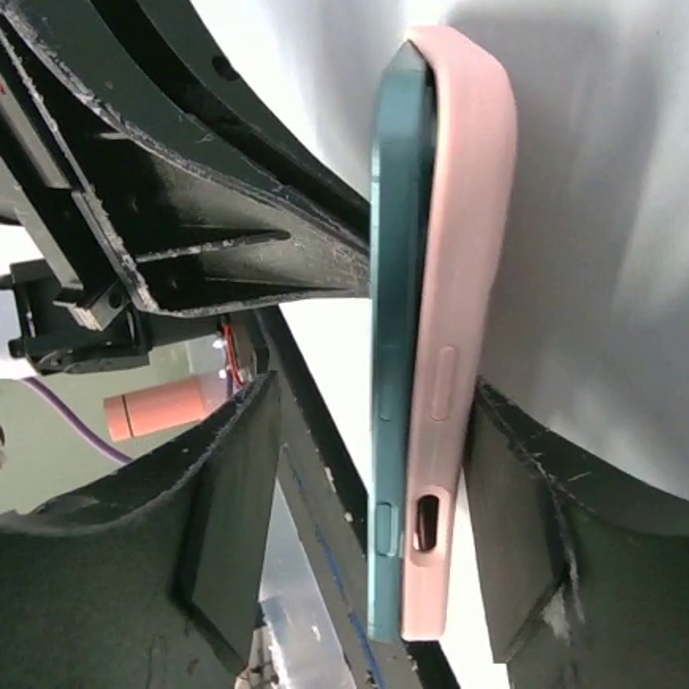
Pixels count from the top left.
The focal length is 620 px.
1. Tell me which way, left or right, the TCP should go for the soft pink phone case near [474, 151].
Right
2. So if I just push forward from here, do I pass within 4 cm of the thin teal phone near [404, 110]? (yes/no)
No
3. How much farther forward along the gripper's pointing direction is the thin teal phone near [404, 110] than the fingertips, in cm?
0.7 cm
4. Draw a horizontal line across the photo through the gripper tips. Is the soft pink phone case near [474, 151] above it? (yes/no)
Yes
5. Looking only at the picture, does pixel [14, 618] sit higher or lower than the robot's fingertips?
Lower
